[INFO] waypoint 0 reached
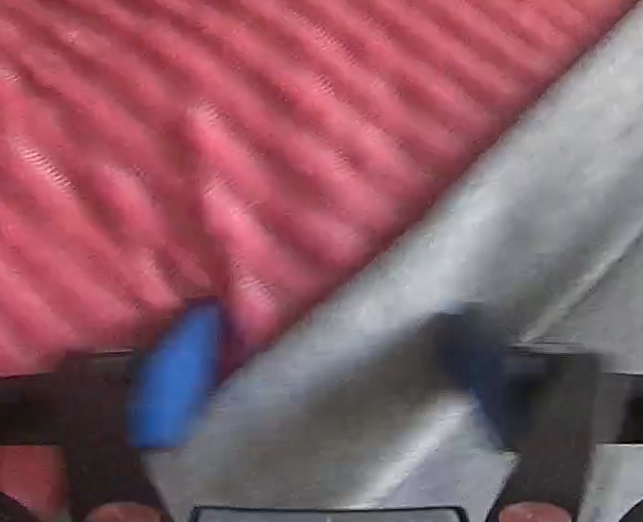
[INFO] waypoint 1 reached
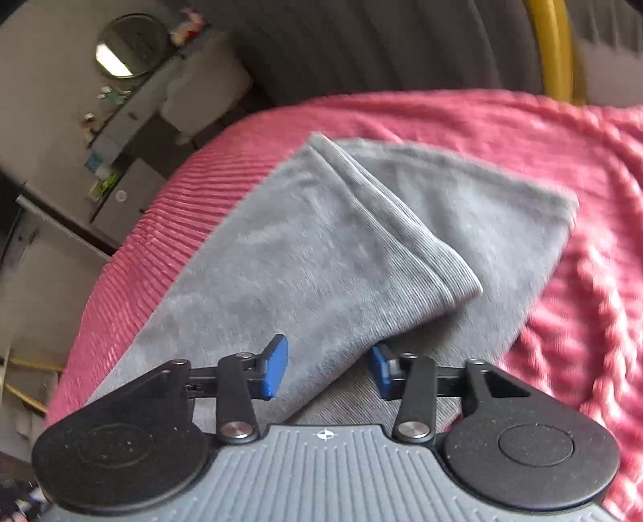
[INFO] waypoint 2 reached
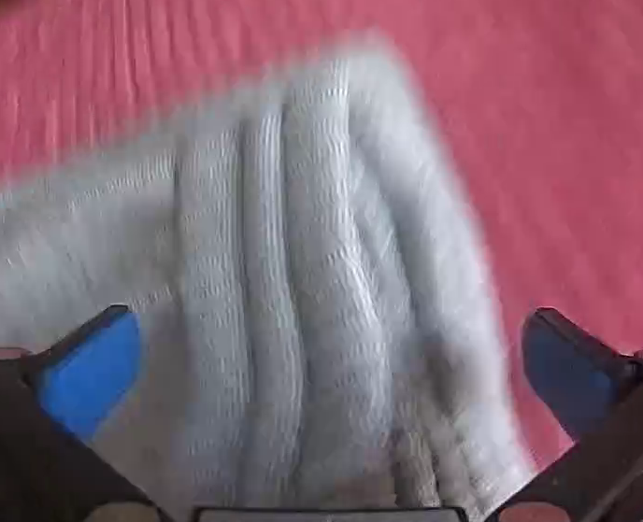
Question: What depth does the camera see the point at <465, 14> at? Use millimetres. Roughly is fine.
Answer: About 287 mm from the camera.

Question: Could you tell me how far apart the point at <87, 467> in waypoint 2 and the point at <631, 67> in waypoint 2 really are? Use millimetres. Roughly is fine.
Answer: Roughly 239 mm in a straight line.

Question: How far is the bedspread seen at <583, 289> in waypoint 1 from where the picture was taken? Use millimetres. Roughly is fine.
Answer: About 126 mm from the camera.

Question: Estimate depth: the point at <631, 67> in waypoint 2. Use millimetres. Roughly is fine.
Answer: Around 239 mm.

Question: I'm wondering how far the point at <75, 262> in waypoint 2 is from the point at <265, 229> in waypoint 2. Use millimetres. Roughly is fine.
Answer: My estimate is 77 mm.

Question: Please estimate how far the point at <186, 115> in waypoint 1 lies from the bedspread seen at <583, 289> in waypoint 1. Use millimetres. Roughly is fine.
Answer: About 1511 mm apart.

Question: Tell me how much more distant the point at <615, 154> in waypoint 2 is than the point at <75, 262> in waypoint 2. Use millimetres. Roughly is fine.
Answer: Looks like 32 mm.

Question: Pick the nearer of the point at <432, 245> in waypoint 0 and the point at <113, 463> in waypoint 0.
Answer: The point at <113, 463> in waypoint 0 is nearer.

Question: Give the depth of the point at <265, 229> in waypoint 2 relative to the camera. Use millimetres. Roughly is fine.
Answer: 144 mm.

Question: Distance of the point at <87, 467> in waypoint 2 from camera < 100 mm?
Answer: yes

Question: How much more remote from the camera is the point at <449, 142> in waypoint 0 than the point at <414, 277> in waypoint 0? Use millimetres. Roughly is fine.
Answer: 26 mm.

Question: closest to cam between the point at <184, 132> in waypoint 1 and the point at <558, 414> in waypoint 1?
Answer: The point at <558, 414> in waypoint 1.

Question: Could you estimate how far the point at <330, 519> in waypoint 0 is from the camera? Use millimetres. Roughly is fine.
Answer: It's roughly 63 mm from the lens.

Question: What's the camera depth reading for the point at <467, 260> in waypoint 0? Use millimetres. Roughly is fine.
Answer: 152 mm from the camera.

